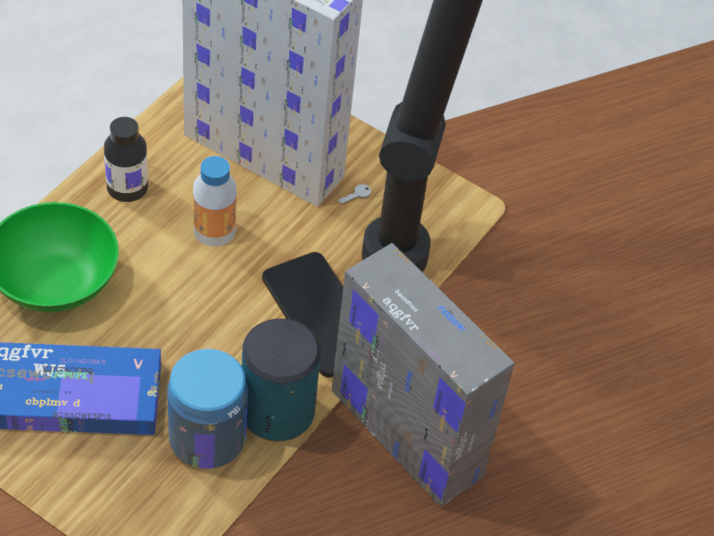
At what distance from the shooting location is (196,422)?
1457mm

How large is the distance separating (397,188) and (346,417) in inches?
9.23

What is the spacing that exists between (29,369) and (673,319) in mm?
672

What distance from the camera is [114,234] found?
163.6 cm

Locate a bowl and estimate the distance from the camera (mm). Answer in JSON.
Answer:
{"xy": [55, 255], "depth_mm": 1665}

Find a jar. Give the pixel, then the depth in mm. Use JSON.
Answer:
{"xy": [207, 408], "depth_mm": 1444}

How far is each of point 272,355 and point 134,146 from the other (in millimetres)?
323

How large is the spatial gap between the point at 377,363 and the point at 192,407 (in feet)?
0.578

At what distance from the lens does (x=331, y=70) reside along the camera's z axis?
157.8 cm

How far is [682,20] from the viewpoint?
3120 millimetres

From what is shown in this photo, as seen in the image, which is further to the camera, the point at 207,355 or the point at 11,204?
the point at 11,204

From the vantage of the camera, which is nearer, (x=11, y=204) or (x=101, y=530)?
(x=101, y=530)

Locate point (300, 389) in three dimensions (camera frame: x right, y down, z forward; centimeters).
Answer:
(-5.3, 11.3, 148.3)

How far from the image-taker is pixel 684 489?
1555mm

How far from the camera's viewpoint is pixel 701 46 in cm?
194.9

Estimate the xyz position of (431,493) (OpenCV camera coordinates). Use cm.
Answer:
(7.1, 21.6, 151.9)

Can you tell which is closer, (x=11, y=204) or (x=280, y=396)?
(x=280, y=396)

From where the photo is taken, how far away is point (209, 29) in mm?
1637

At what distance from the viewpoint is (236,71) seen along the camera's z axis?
165.8cm
